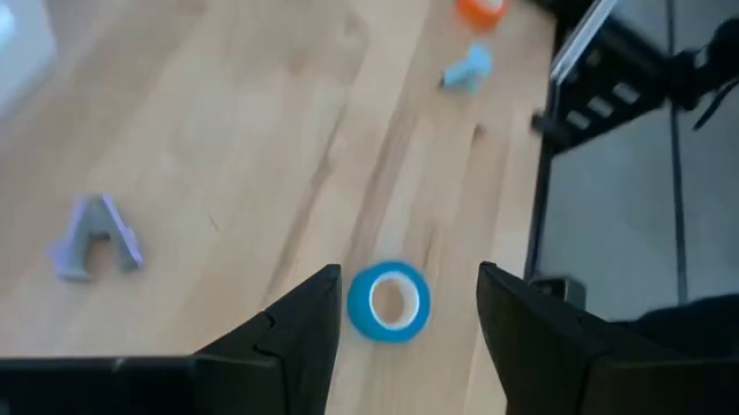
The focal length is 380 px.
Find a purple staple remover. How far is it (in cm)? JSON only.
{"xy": [99, 234], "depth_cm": 23.1}
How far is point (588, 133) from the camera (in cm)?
67.0
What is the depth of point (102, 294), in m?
0.232
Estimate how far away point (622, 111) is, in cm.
61.5
